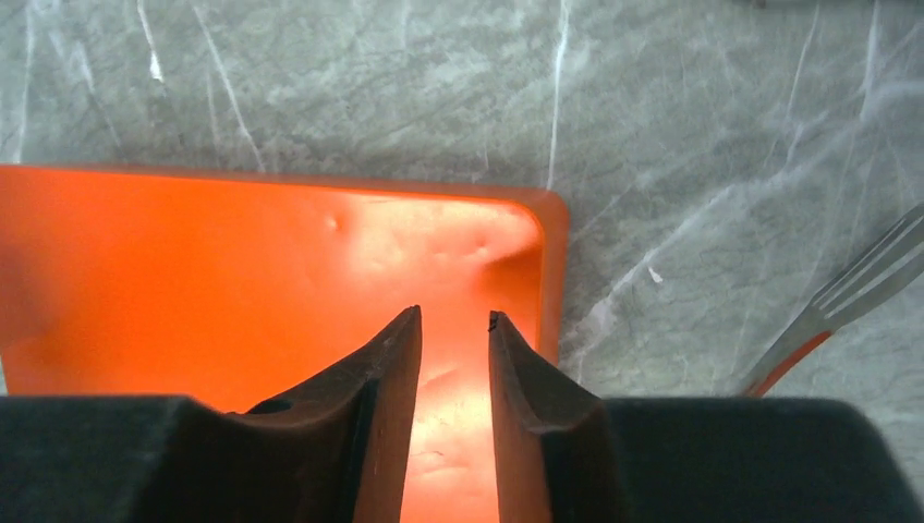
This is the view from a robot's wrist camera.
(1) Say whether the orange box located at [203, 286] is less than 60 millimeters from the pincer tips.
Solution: No
